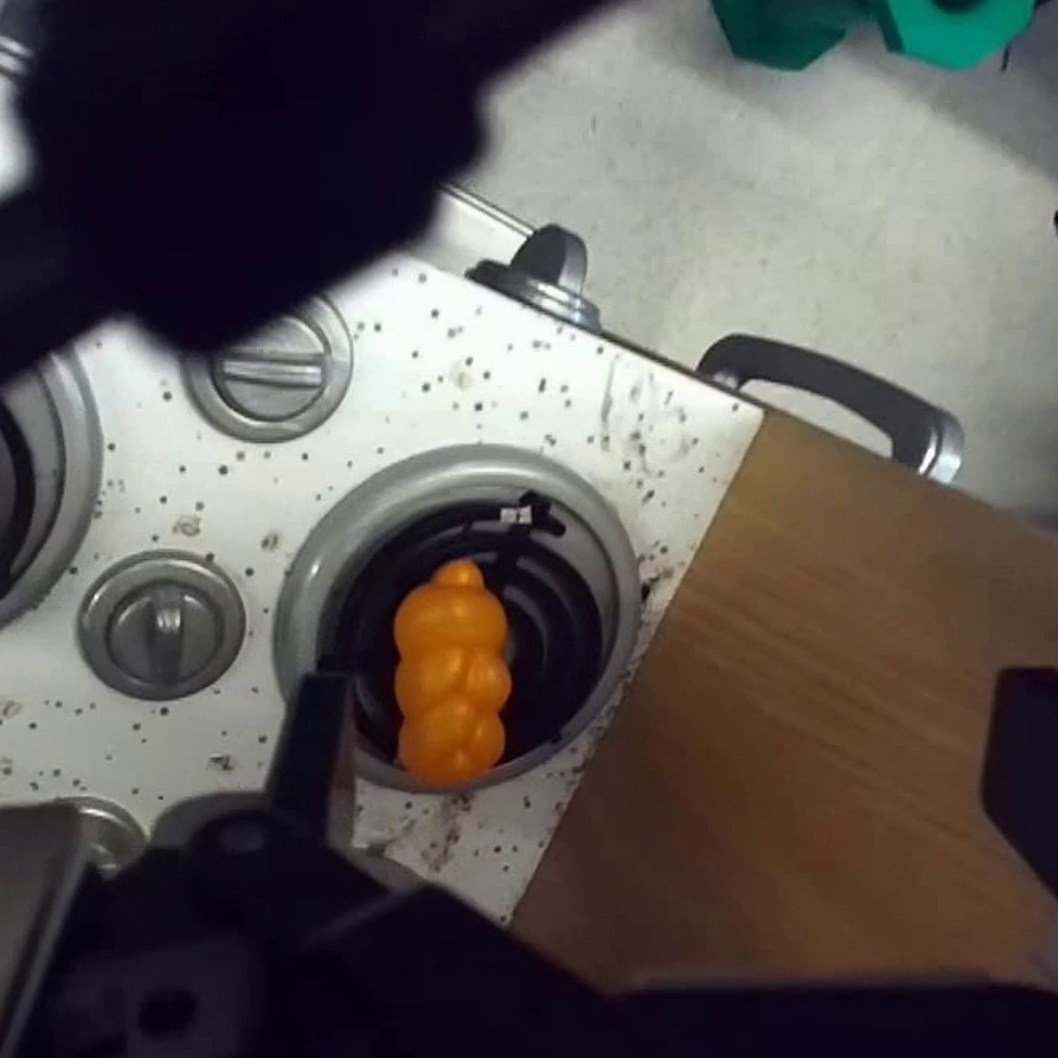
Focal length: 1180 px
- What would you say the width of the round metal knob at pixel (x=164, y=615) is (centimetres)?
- My estimate is 5.2 centimetres.
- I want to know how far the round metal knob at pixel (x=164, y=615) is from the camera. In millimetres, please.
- Somewhere near 377 millimetres.
